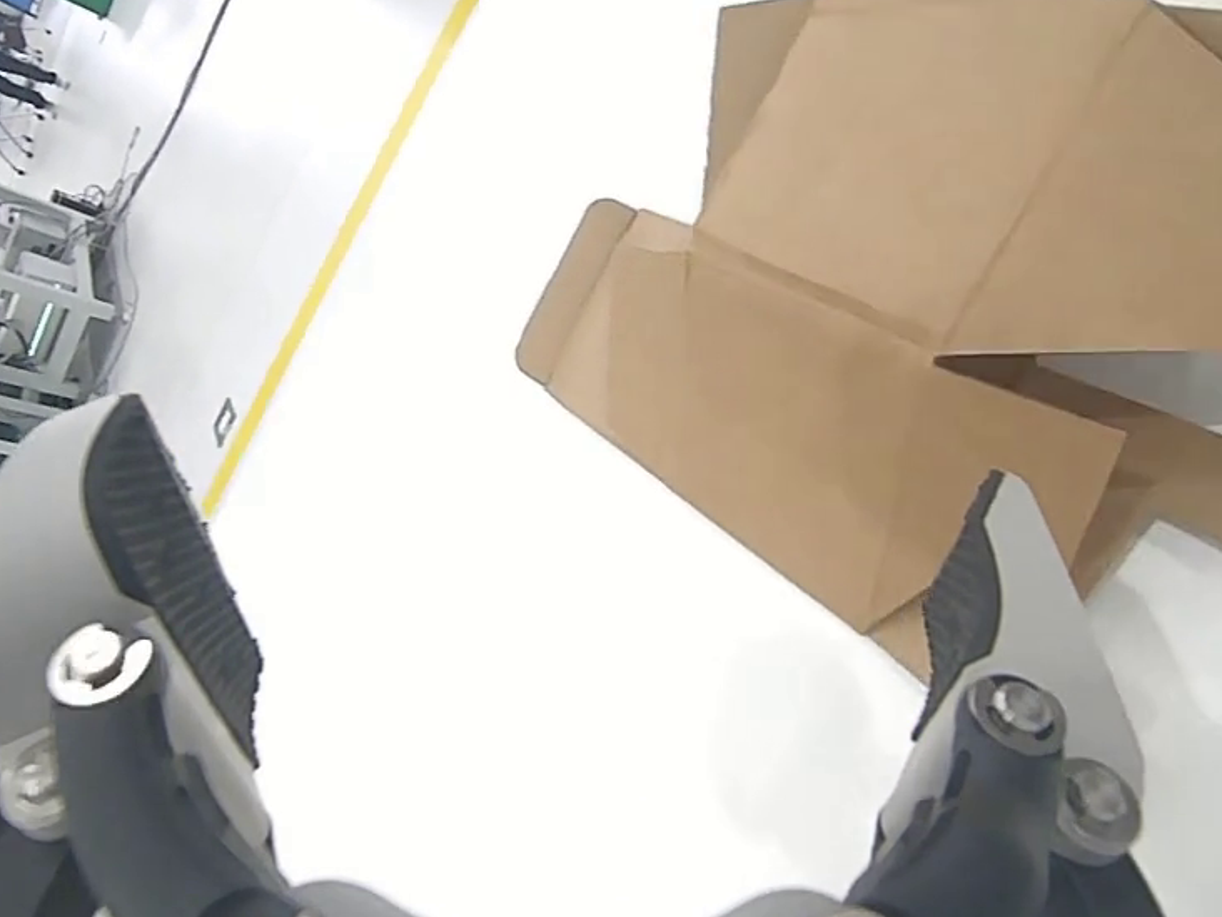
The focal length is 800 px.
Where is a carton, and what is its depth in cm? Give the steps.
Pixel: (945, 184)
Endpoints: (788, 576), (1180, 7)
Apparent span = √((1180 − 788)² + (576 − 7)²) = 691 px
Actual span ≈ 15.0 cm
Depth = focal length × actual span / apparent span = 800 × 15.0 / 691 = 17.4 cm
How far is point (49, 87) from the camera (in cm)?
693.2
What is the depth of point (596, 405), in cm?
28.4
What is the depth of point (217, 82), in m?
3.291
